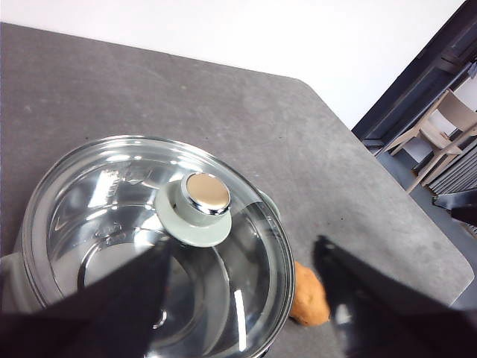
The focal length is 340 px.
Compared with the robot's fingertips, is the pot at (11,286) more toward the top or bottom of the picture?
Bottom.
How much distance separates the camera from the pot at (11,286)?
24 centimeters.
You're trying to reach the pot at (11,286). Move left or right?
Left.
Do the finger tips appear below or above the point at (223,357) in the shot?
Above.
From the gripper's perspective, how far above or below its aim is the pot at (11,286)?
Down 8 centimeters.
